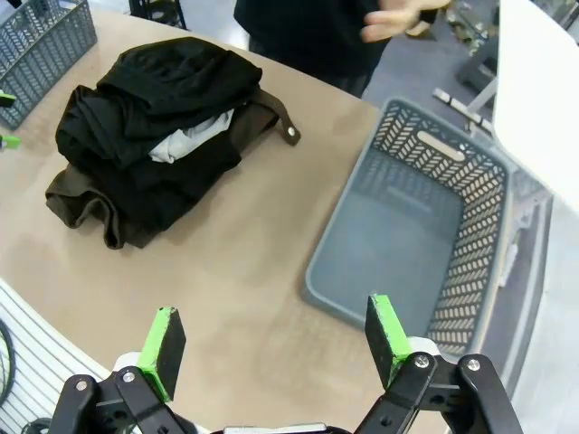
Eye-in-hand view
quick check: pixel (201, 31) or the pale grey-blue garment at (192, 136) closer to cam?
It's the pale grey-blue garment at (192, 136).

